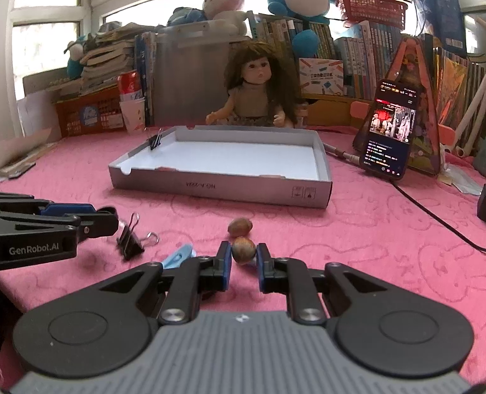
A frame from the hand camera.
| camera depth of pixel <89, 121> (m) | 0.661 |
| nearer to lens (the phone at <389, 132> / the loose binder clip at <130, 241>) | loose binder clip |
| pixel <92, 45> distance from viewpoint (m) | 0.582 |
| pixel <79, 62> depth (from camera) (m) | 0.573 |
| real distance the phone at <389, 132> to the loose binder clip at <130, 241> (m) | 0.383 |
| depth at pixel <273, 108> (m) | 0.502 |
